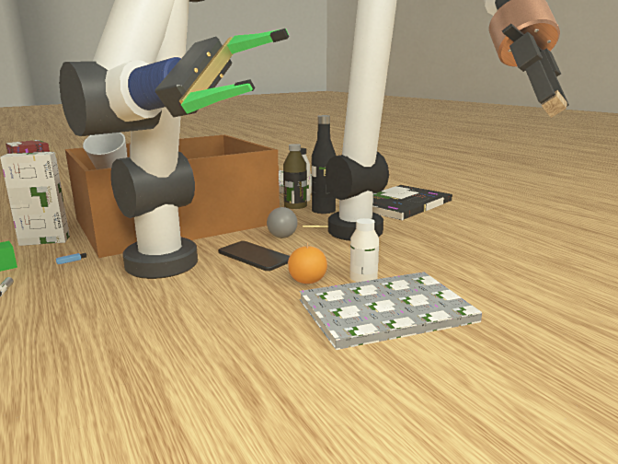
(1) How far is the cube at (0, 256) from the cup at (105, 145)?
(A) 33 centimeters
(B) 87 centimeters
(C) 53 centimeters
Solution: (A)
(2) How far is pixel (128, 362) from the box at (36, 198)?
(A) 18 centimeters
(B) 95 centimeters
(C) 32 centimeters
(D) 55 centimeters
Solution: (D)
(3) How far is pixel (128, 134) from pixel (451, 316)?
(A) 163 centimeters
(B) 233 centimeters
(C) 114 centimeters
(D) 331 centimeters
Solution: (B)
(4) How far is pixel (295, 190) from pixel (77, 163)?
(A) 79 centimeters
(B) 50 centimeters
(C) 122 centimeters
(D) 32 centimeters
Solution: (B)
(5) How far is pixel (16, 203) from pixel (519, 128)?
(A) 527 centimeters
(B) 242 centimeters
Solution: (B)
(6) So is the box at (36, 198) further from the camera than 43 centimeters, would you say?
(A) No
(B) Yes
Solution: (B)
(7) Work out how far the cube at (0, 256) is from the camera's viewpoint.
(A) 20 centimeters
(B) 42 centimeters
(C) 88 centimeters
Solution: (C)
